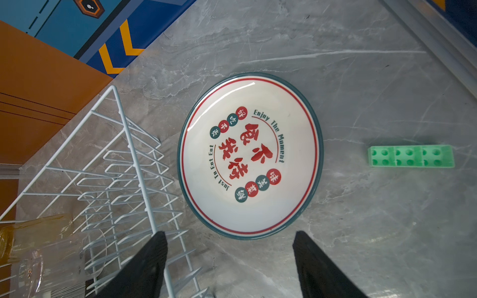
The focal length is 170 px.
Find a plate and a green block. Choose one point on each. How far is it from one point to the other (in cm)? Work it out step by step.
Plate: pixel (250, 148), depth ≈ 22.9 cm
Green block: pixel (428, 155), depth ≈ 16.2 cm
Offset across the image ≈ 16.5 cm
Depth offset = 22.9 - 16.2 = 6.7 cm
Straight-line distance = √(offset across the image² + depth offset²) = √(16.5² + 6.7²) = 17.8 cm
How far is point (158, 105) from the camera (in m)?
0.362
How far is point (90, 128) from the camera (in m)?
0.466
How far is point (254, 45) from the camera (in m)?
0.282
